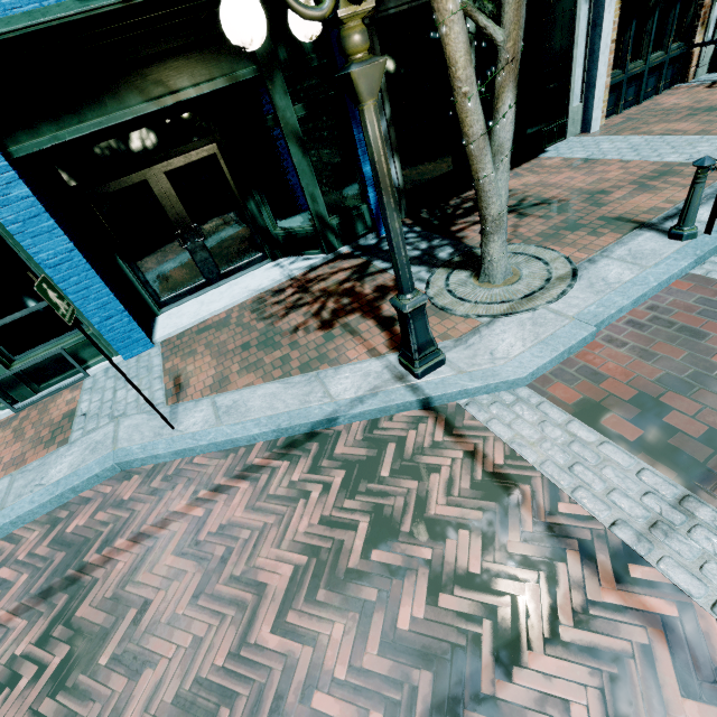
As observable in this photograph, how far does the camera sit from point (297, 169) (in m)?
5.87

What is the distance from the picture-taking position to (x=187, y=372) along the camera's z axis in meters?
5.15

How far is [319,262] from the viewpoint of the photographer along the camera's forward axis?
6770 millimetres

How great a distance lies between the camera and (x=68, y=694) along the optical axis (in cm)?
253

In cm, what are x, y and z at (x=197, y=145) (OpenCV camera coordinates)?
(-263, -349, 586)

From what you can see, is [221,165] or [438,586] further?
[221,165]

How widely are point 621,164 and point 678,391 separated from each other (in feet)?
18.5

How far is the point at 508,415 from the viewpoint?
3.28m

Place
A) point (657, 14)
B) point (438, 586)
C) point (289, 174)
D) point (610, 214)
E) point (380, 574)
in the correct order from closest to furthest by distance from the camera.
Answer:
point (438, 586)
point (380, 574)
point (610, 214)
point (289, 174)
point (657, 14)

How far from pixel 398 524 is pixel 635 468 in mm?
1800

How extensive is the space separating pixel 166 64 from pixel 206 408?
4483 millimetres

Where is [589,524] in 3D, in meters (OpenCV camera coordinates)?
(1.58, 1.14, 2.45)

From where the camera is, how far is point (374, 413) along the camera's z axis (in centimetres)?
365

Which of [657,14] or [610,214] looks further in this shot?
[657,14]

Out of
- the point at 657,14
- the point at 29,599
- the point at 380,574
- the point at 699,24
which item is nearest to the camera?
the point at 380,574

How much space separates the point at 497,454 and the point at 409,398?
0.95 metres

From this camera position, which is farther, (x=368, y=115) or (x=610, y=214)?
(x=610, y=214)

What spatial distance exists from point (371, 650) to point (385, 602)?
28cm

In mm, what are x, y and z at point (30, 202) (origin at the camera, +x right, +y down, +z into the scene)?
(-4124, -1967, 4512)

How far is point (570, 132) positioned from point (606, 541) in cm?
943

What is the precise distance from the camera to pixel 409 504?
2.90 meters

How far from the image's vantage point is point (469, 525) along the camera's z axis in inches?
104

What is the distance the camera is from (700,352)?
3225 mm
